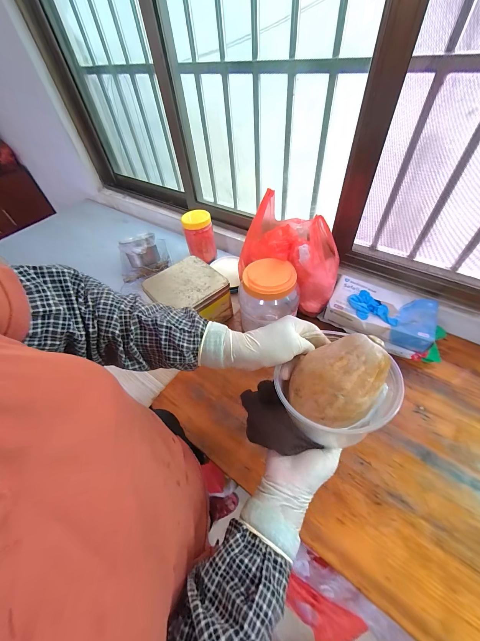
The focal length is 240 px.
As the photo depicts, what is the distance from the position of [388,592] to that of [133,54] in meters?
1.459

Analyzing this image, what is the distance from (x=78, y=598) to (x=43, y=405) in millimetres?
105

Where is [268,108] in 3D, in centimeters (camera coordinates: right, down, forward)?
(8.1, -60.8, 70.1)

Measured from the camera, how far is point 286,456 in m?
0.300

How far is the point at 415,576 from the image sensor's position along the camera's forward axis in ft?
1.188

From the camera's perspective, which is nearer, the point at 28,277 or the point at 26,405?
the point at 26,405

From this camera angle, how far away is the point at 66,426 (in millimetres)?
167

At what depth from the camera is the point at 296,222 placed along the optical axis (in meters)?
0.664

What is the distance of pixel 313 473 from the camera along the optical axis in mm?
280

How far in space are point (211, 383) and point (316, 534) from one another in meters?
0.330

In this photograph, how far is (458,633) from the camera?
32.6 cm

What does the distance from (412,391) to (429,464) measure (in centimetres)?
14.0

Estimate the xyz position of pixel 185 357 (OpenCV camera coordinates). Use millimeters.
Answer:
(-64, 43, 290)

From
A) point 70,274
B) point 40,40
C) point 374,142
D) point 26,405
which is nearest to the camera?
point 26,405

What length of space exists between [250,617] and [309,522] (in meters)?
0.254

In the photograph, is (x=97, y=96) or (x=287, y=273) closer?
(x=287, y=273)

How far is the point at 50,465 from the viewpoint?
148mm

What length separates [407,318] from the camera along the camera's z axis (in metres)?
0.573

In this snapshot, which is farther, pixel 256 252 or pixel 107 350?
pixel 256 252

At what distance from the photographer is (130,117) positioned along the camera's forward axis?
107.0 centimetres

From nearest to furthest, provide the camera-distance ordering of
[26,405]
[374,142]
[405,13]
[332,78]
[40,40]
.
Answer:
[26,405] < [405,13] < [374,142] < [332,78] < [40,40]

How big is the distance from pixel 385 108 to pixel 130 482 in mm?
659

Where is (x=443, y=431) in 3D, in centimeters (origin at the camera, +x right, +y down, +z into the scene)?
(39.9, 21.6, 47.8)
